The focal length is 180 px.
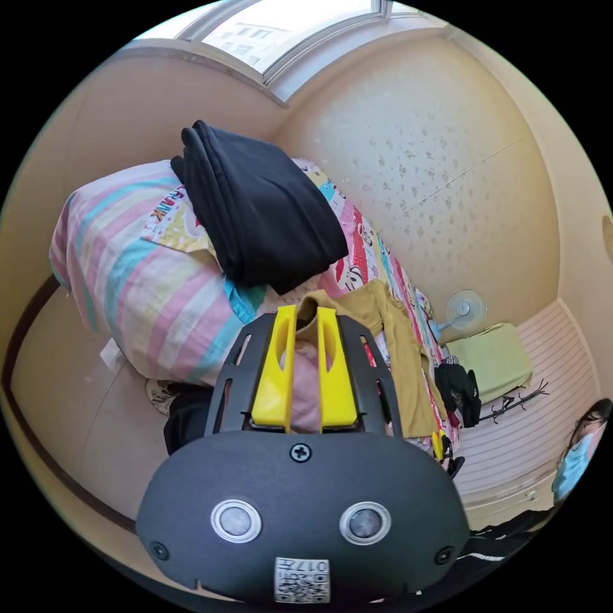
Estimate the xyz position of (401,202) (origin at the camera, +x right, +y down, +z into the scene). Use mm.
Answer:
(911, -1082, 1427)

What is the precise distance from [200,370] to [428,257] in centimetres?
223.4

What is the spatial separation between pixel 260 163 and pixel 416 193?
167.3cm

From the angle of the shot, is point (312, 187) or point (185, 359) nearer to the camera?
point (185, 359)

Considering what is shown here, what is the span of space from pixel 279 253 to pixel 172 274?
19.7cm

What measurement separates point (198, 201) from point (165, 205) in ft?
0.25

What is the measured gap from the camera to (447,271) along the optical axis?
1.73 m

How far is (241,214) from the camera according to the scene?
277 millimetres

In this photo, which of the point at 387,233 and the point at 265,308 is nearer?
the point at 265,308

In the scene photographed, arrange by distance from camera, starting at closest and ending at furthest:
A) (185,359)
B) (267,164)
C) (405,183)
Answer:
(185,359) → (267,164) → (405,183)

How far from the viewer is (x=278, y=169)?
41.2cm

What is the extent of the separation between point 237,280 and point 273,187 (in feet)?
0.84

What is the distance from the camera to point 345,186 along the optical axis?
4.831ft

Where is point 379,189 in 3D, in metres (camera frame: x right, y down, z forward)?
(0.686, -1.178, 1.413)

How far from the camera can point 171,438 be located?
0.815 ft

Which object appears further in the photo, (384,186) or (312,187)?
(384,186)

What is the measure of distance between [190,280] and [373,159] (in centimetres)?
183.4

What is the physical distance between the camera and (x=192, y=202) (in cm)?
30.7

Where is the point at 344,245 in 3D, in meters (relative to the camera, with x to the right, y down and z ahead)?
(0.108, -0.200, 0.508)

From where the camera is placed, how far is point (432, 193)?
4.140 feet

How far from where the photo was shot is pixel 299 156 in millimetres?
1330

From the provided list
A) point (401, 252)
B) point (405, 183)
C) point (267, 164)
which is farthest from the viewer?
point (401, 252)

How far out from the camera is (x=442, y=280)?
5.983 ft
